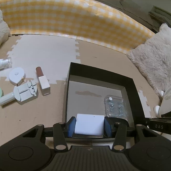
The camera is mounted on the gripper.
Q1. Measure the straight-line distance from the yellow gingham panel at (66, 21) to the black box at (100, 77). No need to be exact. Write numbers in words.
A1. Thirty-one centimetres.

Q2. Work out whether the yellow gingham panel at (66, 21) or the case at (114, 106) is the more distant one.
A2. The yellow gingham panel.

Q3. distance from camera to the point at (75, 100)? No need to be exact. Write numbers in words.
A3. Twenty-five centimetres.

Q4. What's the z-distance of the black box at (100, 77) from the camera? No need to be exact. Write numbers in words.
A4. Twenty-eight centimetres.

